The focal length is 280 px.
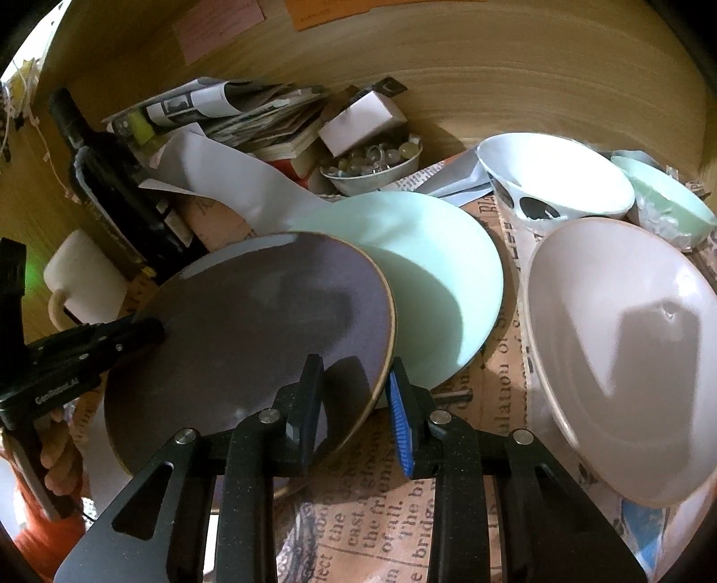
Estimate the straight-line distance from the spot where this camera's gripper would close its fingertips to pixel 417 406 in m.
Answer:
0.051

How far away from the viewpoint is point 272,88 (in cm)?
24.0

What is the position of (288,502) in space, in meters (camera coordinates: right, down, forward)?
(-0.032, 0.108, 0.113)

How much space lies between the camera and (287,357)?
0.144m

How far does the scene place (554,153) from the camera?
0.621ft

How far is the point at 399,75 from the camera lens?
0.222 metres

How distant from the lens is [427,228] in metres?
0.211

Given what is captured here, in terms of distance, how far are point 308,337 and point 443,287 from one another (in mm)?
92

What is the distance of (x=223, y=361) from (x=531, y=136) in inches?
12.95

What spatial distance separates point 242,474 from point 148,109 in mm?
327

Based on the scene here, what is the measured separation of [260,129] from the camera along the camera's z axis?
0.204 metres

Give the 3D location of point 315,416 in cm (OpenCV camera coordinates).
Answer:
(-1.2, 4.0, 8.8)

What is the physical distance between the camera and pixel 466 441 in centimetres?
6.3

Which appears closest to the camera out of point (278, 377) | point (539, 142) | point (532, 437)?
point (532, 437)

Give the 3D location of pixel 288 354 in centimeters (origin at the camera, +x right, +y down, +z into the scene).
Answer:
(-3.3, 3.1, 14.4)

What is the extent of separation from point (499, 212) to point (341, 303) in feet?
0.538

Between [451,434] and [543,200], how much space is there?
0.158 m

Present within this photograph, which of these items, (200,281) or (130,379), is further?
(200,281)

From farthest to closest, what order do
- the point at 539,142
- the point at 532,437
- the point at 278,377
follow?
the point at 539,142 → the point at 278,377 → the point at 532,437

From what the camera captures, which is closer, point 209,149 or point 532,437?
point 532,437

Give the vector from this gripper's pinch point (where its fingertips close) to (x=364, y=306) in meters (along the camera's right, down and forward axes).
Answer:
(0.007, -0.032, 0.009)

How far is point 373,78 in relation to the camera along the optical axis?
0.233 m

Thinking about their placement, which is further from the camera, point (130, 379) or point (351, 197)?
point (351, 197)

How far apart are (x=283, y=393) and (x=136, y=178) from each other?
245 millimetres

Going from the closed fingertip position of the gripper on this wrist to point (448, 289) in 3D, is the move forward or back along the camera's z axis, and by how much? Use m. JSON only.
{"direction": "forward", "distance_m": 0.042}

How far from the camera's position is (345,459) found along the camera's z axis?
0.125 m

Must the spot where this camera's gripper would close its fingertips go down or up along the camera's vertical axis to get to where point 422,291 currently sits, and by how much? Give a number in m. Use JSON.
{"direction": "up", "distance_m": 0.040}
